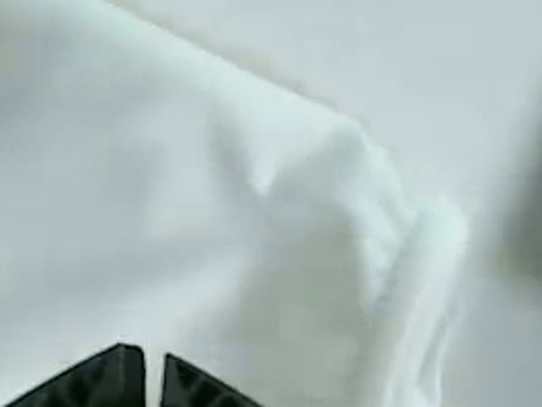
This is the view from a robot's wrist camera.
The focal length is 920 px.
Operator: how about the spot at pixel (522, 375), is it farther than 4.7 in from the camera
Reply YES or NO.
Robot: YES
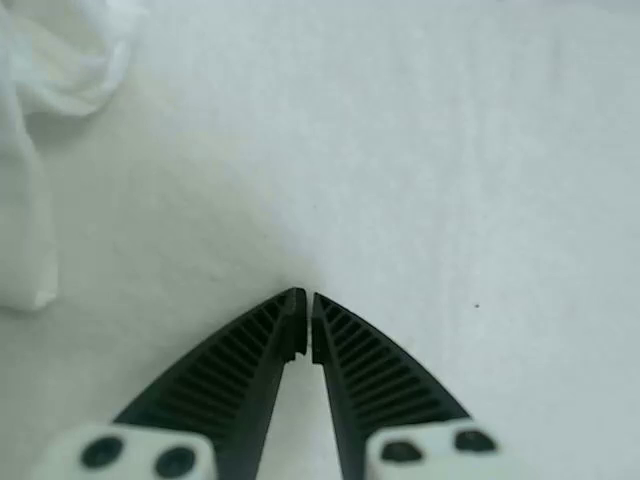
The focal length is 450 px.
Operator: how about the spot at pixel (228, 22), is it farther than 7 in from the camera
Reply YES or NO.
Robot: NO
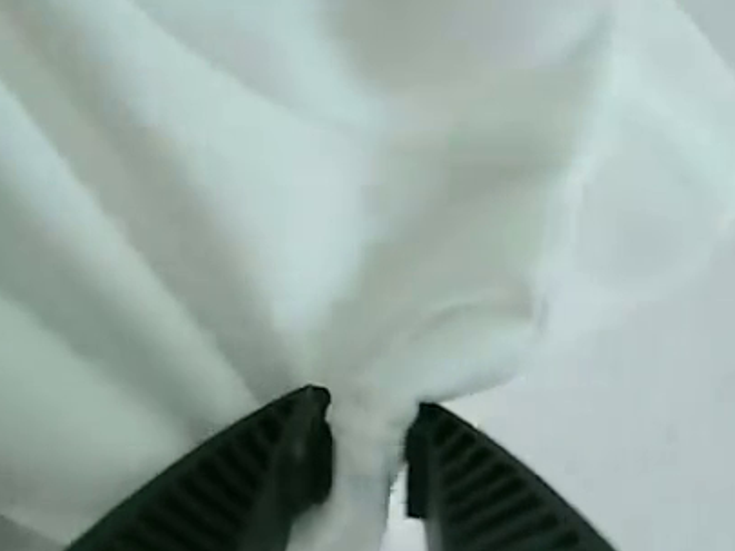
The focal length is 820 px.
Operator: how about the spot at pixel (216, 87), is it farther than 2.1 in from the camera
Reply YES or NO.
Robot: YES
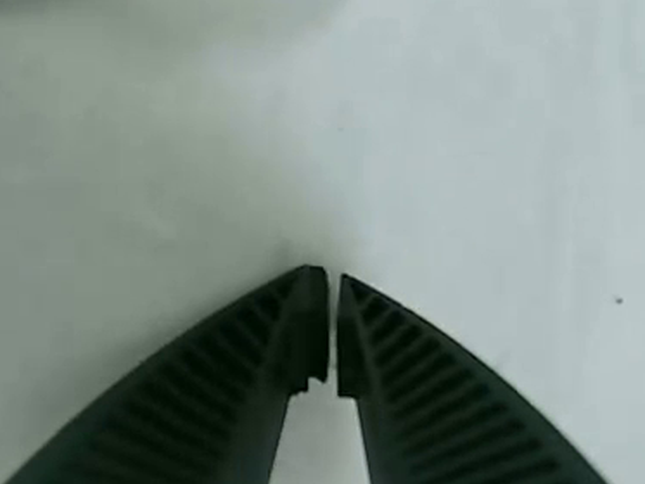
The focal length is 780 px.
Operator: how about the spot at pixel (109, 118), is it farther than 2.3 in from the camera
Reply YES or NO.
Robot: YES
